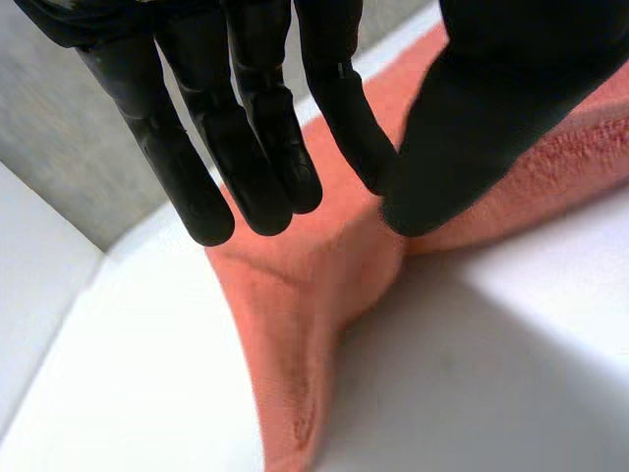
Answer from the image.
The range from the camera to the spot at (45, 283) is 21 in.
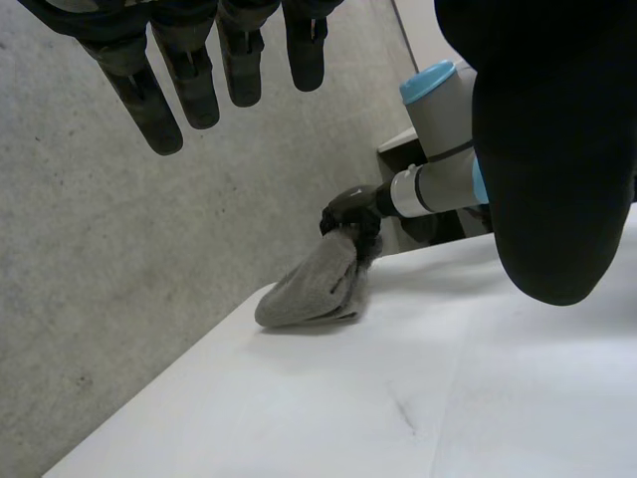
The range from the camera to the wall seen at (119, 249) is 27 in.
